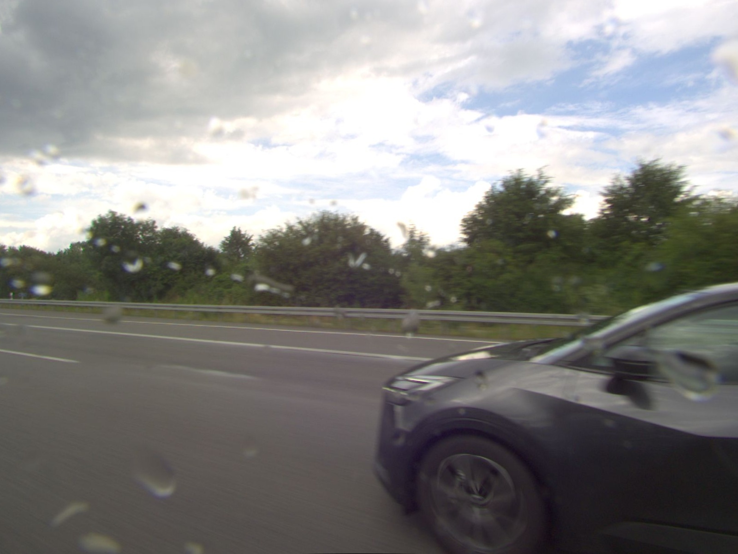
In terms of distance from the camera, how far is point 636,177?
30447 mm

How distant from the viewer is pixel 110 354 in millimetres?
10221

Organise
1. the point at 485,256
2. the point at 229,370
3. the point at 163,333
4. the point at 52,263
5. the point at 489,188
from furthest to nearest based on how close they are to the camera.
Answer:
the point at 52,263 > the point at 489,188 > the point at 485,256 > the point at 163,333 > the point at 229,370

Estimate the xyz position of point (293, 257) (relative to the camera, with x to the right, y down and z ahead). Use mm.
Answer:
(-5419, -1301, 32401)

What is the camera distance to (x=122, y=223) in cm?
4387

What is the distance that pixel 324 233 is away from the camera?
35444mm

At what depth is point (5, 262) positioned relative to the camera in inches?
2352

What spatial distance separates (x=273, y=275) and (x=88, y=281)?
109ft

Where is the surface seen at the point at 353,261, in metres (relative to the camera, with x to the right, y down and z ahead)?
(-1.10, -1.03, 30.87)

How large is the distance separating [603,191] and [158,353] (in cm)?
3173

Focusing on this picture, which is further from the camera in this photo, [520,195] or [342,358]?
[520,195]

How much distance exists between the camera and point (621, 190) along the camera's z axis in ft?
104

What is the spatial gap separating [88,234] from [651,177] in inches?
1822

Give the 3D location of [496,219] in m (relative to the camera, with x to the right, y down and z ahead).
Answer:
(8.15, -3.54, 29.33)

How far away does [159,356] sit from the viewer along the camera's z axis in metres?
9.92

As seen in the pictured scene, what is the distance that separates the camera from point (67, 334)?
14532 mm

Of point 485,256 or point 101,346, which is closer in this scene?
point 101,346

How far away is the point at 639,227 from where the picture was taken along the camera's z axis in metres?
30.3

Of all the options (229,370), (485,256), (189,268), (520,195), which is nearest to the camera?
(229,370)

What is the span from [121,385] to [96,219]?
41982mm

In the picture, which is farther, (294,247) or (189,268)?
(189,268)

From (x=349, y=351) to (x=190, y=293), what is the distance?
108ft

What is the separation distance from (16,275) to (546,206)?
64575mm
